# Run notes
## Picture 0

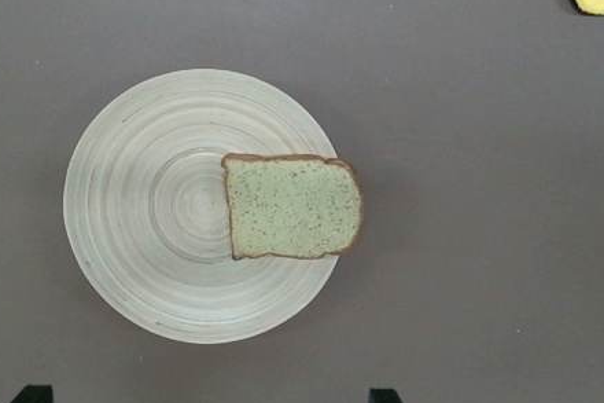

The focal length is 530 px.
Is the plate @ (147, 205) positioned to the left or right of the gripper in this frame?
Easy: left.
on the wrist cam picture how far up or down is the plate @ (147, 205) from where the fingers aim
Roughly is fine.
A correction of 16 millimeters up.
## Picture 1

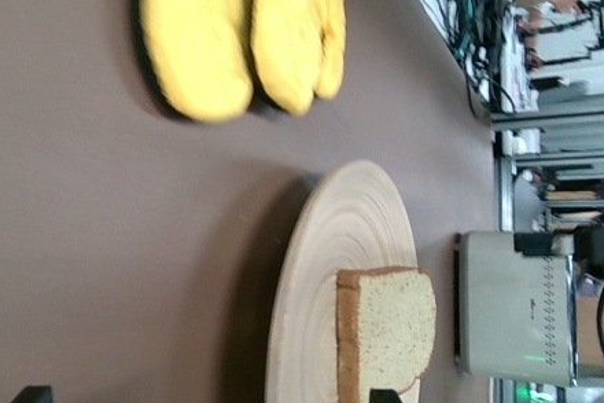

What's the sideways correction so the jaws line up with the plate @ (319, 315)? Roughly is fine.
From here, 58 millimeters right.
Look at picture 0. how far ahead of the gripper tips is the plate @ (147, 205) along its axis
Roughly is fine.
423 millimeters.
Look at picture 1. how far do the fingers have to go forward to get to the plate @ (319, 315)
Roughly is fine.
192 millimeters in the pointing direction.
